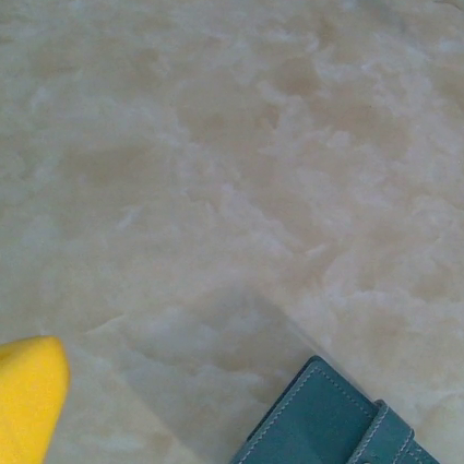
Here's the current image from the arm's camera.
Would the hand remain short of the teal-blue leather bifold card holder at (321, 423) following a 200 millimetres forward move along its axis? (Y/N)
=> N.
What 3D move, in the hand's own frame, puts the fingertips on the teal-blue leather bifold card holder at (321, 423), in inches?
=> Go 0.8 inches to the right, 4.9 inches down and 3.1 inches forward.
